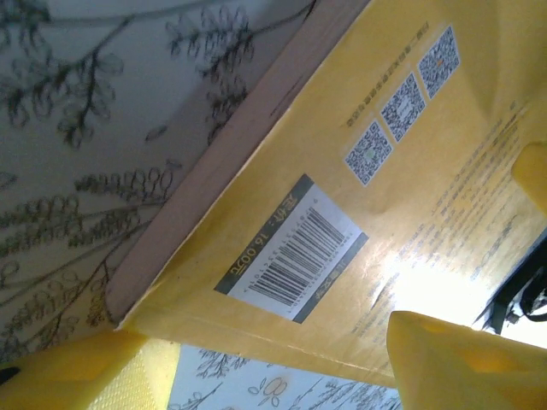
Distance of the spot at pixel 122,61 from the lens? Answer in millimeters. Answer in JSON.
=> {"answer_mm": 61}
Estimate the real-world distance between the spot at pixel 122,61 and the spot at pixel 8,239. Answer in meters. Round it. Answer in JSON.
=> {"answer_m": 0.04}
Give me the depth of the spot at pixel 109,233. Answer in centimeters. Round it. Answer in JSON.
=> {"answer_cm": 7}
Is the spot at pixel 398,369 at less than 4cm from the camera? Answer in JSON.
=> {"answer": false}
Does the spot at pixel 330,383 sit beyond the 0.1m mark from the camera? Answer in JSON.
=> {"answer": true}
